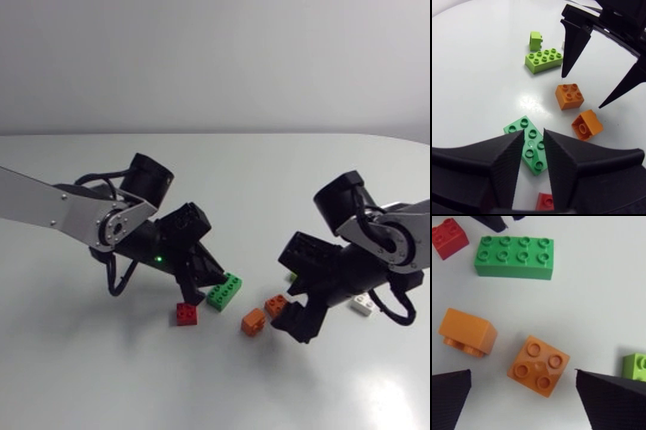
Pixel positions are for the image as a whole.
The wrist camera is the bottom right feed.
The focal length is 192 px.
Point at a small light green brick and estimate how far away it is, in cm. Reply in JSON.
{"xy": [643, 365], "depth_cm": 12.0}
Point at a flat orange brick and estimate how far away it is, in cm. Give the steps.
Location: (539, 365)
Edge pixels: (516, 354), (559, 377)
Span in pixels = √((559 − 516)² + (377 − 354)²) = 49 px
True span ≈ 3.2 cm
Distance = focal length × true span ÷ span in pixels = 192 × 3.2 ÷ 49 = 12.5 cm
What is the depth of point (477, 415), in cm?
13.0
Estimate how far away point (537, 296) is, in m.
0.16
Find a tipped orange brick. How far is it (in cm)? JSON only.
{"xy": [469, 333], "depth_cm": 11.6}
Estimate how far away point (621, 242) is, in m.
0.17
